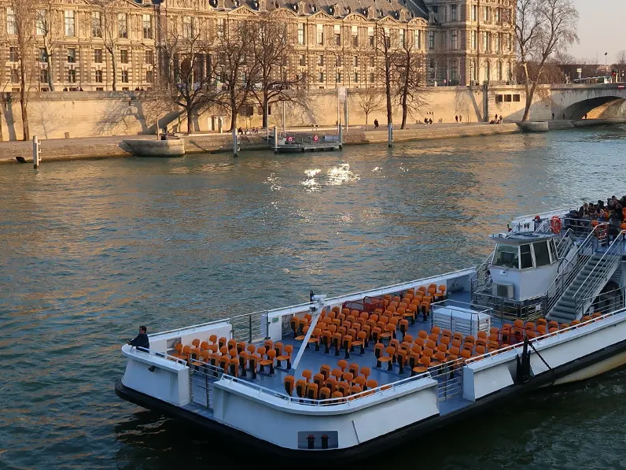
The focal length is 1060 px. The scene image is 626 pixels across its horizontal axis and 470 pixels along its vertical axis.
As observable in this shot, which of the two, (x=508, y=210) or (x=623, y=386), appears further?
(x=508, y=210)

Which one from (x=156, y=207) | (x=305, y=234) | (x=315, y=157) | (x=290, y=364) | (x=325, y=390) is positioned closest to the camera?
(x=325, y=390)

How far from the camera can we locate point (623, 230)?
75.2ft

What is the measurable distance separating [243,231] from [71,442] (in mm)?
20639

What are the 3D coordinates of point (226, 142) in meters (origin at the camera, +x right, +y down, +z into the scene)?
(-5.85, -6.20, 71.51)

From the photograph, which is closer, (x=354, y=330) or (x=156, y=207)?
(x=354, y=330)

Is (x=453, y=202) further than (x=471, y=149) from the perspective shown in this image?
No

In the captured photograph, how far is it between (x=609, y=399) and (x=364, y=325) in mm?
4609

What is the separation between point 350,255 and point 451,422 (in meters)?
16.1

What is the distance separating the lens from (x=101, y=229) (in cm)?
3739

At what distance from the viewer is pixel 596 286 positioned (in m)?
21.6

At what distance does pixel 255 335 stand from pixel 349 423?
5.62 meters

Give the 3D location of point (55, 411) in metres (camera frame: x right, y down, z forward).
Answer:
(-4.49, 3.07, 18.53)

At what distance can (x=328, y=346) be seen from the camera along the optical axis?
19.0 meters

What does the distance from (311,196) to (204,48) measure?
114 ft

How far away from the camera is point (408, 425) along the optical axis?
52.5 ft

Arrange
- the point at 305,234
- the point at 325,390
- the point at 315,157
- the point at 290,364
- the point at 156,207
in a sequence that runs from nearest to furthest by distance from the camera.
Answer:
the point at 325,390
the point at 290,364
the point at 305,234
the point at 156,207
the point at 315,157

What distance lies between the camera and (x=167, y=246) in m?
34.2

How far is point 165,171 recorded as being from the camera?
57330mm

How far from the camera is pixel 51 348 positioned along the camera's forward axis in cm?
2242

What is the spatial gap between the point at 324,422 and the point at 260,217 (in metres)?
25.6

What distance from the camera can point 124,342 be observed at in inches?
900

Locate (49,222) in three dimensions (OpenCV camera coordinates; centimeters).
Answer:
(-969, -46, 3899)
